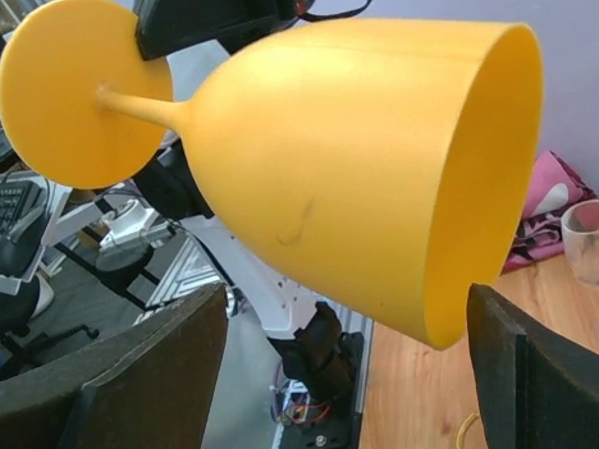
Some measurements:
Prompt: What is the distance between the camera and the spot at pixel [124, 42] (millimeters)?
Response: Roughly 229 mm.

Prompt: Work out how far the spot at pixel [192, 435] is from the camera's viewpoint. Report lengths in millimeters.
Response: Its depth is about 122 mm.

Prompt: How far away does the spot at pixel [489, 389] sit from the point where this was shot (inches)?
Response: It's 5 in away.

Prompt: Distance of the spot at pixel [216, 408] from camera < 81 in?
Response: yep

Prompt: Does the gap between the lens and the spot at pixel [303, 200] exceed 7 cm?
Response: yep

